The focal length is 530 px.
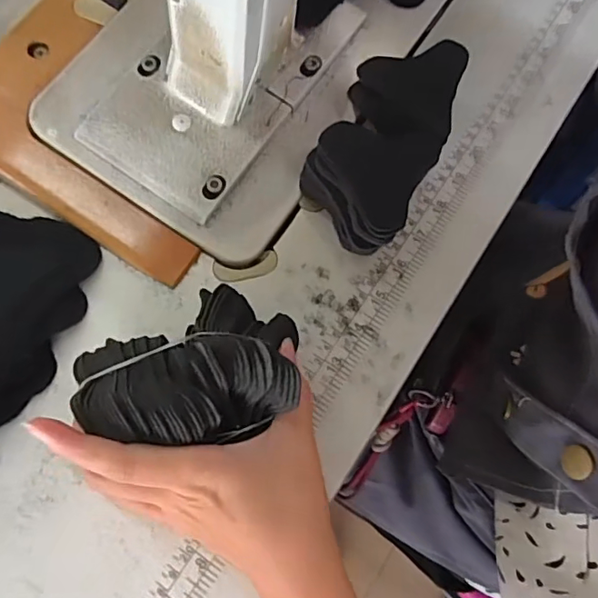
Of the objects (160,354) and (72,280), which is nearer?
(160,354)

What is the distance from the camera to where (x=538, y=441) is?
0.269m

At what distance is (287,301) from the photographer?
13.14 inches

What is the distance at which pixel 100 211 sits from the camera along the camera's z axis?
34.0 centimetres

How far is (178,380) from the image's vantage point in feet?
0.817

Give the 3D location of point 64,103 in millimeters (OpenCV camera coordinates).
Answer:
(-151, -127, 343)

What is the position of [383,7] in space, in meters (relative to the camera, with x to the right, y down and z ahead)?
(0.063, -0.217, 0.395)

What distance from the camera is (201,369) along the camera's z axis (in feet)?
0.813

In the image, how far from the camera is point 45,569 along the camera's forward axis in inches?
11.34

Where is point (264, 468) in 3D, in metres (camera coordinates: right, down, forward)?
(-0.016, 0.081, 0.253)

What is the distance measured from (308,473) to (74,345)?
163mm

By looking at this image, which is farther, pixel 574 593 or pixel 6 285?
pixel 6 285

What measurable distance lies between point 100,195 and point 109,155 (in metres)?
0.026

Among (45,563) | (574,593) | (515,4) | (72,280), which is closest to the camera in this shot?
(574,593)

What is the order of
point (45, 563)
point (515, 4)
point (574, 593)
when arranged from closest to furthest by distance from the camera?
point (574, 593) → point (45, 563) → point (515, 4)

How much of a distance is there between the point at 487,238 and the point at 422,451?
20.0 cm

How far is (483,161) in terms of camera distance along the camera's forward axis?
1.195ft

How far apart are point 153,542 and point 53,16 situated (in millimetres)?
349

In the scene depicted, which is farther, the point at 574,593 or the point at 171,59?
the point at 171,59

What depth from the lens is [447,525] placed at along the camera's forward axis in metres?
0.440

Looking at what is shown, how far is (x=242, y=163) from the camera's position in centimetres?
34.3

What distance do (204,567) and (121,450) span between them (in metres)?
0.096

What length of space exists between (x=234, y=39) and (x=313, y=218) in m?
0.117
